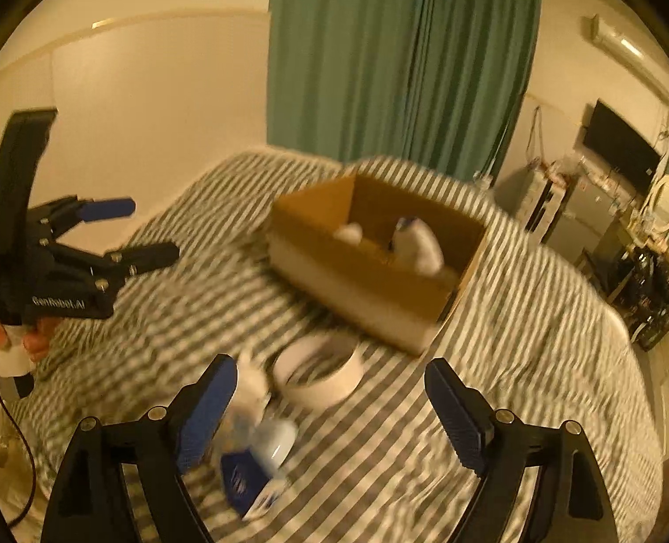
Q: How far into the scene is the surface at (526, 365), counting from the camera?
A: 0.334 m.
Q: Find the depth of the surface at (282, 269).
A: 0.322 m.
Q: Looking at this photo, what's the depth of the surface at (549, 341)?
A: 0.335 m.
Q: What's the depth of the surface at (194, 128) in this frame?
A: 0.657 m.
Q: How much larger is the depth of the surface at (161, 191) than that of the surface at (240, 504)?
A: 0.543 m.
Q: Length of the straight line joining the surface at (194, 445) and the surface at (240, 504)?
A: 0.114 m.
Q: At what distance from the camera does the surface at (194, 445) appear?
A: 0.064 m.
